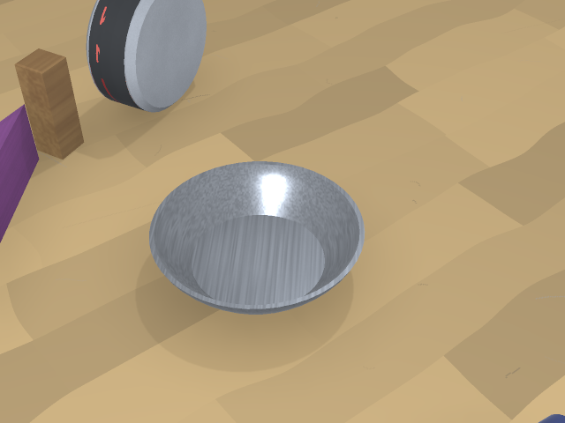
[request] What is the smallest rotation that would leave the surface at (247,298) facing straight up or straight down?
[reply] roughly 0°
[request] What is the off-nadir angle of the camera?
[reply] roughly 48°
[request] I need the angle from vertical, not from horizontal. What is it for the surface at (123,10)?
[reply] roughly 51°
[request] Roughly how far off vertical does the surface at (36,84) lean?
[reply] roughly 0°
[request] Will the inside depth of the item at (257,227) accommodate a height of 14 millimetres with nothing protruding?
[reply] yes
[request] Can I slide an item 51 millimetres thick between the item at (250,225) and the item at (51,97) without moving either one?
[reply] yes
